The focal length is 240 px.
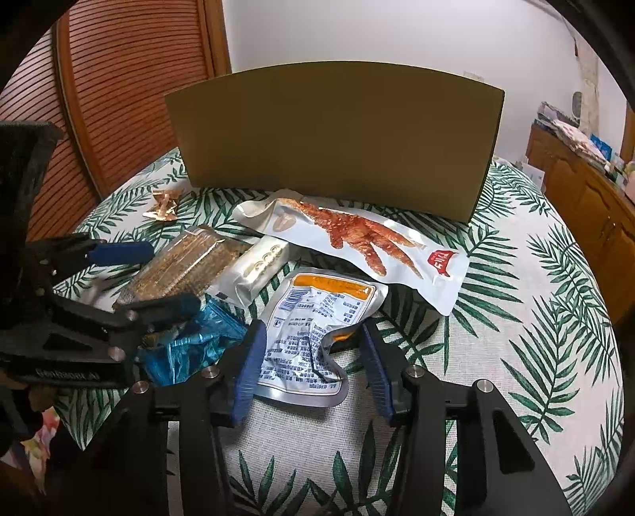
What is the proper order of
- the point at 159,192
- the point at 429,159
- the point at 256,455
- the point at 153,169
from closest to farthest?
the point at 256,455, the point at 429,159, the point at 159,192, the point at 153,169

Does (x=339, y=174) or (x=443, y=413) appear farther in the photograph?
(x=339, y=174)

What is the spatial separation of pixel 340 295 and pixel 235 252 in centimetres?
8.0

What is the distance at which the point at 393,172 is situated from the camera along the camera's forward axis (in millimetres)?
181

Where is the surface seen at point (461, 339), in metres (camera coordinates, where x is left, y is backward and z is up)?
(-0.087, -0.117, -0.044)

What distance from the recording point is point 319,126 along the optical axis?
0.171 m

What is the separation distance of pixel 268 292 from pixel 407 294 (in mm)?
87

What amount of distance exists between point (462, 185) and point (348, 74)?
0.123 metres

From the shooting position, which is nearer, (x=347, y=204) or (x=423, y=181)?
(x=423, y=181)

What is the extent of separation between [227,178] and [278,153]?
0.074m

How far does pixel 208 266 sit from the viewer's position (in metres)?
0.150

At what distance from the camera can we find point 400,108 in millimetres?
139

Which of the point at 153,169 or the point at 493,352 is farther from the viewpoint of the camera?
the point at 153,169

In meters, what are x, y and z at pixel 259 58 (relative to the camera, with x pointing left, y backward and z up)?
(0.428, -1.469, 1.707)

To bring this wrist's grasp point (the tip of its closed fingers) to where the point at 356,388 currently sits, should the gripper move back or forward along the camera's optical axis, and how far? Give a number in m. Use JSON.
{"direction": "back", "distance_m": 0.023}

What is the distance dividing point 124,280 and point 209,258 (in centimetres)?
9.9

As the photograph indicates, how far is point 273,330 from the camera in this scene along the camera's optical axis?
0.117m

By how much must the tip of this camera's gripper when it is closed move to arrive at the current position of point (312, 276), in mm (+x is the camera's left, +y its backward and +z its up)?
(0, -15, 29)

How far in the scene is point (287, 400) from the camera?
0.317ft

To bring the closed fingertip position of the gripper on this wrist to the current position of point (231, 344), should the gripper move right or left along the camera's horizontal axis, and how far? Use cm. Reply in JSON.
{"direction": "left", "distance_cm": 4.4}

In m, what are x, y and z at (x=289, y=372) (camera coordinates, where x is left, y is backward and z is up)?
(0.009, -0.101, -0.049)

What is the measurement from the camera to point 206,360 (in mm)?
113

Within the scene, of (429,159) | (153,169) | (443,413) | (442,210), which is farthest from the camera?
(153,169)

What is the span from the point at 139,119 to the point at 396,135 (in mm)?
901

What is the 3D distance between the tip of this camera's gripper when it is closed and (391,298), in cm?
5.2

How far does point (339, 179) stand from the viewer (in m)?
0.204

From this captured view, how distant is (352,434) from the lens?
9.1 centimetres
